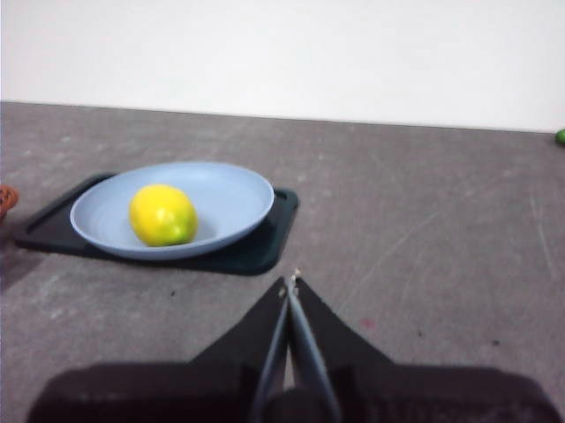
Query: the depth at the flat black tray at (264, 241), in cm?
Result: 39.4 cm
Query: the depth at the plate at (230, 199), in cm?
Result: 45.5 cm
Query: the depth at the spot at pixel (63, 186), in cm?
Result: 51.2 cm
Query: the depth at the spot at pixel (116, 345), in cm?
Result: 28.5 cm
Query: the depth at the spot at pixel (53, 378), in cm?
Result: 26.0 cm
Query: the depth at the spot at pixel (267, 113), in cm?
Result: 79.6 cm
